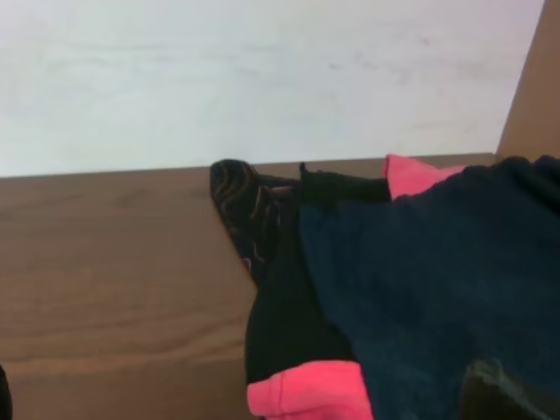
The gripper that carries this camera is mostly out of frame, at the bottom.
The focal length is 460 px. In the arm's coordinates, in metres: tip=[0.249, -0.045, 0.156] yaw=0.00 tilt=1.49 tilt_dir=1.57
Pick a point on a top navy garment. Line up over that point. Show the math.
Top navy garment: pixel (506, 269)
Spot straight below the gripper: below the picture
Error right in the picture ≈ 0.217 m
Error up in the picture ≈ 0.237 m
Picture right, in the arm's axes = (cos(yaw), sin(yaw)) = (cos(0.00), sin(0.00)) = (1.000, 0.000)
Picture up, in the arm's axes = (-sin(yaw), cos(yaw)) = (0.000, 1.000)
Move = error right * picture right + error up * picture up = 0.217 * (1.000, 0.000) + 0.237 * (0.000, 1.000) = (0.217, 0.237) m
Target = tip + move = (0.249, -0.045) + (0.217, 0.237) = (0.466, 0.192) m
Length of the move = sqrt(0.217^2 + 0.237^2) = 0.321 m
Lined up before moving (within 0.02 m)? 0.321 >= 0.02, so no
